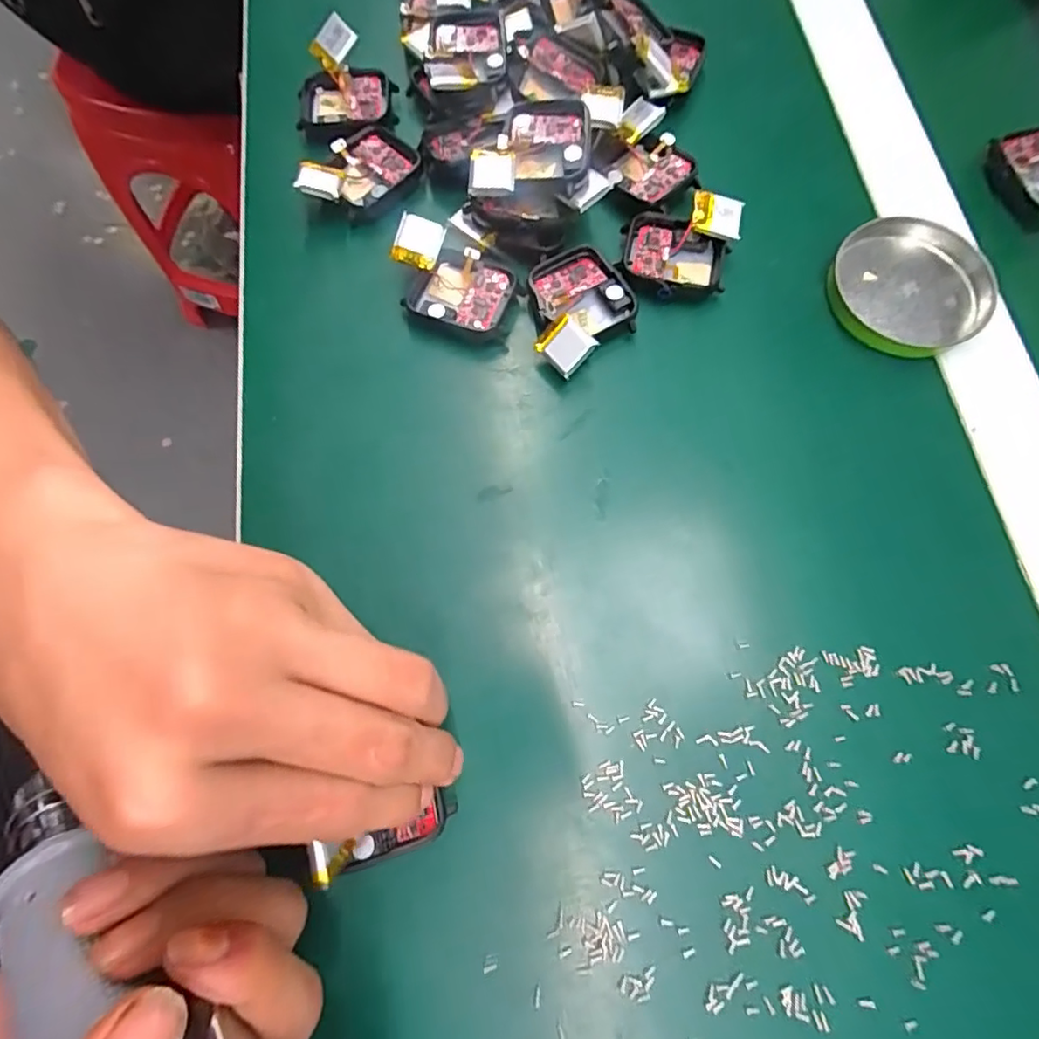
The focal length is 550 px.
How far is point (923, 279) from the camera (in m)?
0.234
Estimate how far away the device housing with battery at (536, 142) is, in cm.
23.6
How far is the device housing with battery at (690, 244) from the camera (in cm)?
24.4
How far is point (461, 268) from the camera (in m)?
0.229
